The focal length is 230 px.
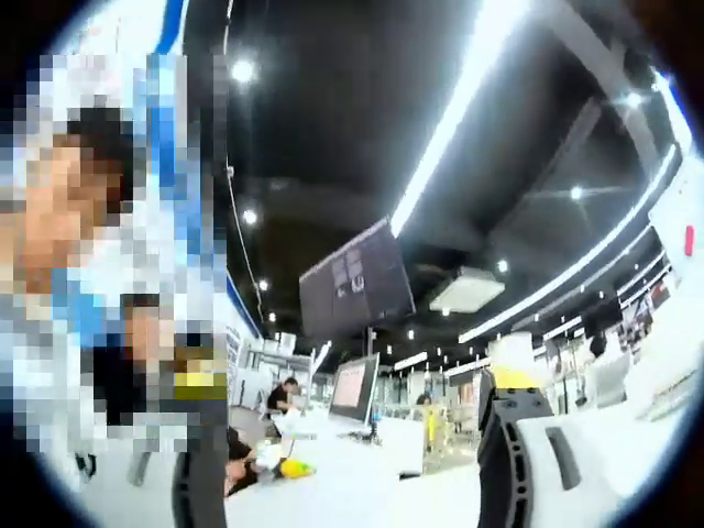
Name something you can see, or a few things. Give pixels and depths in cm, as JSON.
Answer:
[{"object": "monitor", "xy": [353, 387], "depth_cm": 73.2}, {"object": "dark screen", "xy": [358, 281], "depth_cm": 85.6}]

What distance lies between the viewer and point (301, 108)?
164.5 cm

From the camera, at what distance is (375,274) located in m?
0.800

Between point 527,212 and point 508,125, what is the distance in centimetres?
120.3

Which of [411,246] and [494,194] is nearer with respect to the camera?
[494,194]

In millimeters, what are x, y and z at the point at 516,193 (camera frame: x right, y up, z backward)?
(1866, 844, -2055)

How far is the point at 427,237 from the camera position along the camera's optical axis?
2.742 metres

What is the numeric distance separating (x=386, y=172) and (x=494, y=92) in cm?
136.7

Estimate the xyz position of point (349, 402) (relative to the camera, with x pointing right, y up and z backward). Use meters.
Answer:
(-0.012, -0.472, -0.711)

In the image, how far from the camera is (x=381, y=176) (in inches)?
85.80

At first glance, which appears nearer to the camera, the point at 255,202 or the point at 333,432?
the point at 333,432

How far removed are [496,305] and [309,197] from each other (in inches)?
157.50

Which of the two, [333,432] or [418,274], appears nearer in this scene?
[333,432]

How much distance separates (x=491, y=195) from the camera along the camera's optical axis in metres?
2.146

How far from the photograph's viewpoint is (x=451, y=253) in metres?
2.941

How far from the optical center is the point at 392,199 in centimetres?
238.1

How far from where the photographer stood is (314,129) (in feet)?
5.938

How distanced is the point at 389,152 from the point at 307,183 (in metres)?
0.909
